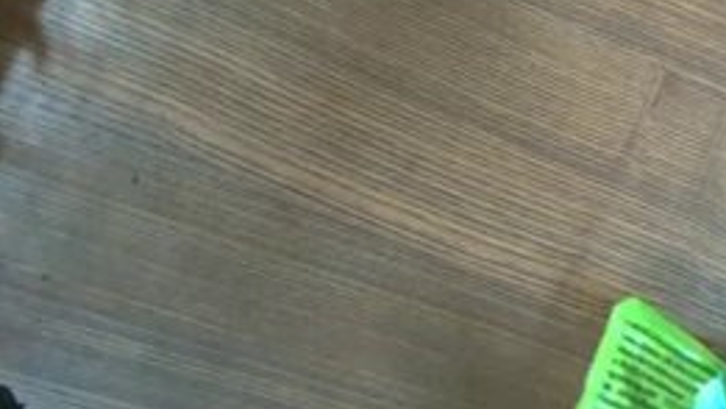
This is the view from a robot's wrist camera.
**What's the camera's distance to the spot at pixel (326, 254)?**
Somewhere near 33.7 cm.

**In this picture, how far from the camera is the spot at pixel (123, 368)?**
33.8 cm from the camera.

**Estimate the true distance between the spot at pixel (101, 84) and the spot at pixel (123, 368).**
10.0 cm

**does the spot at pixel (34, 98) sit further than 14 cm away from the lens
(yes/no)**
Yes

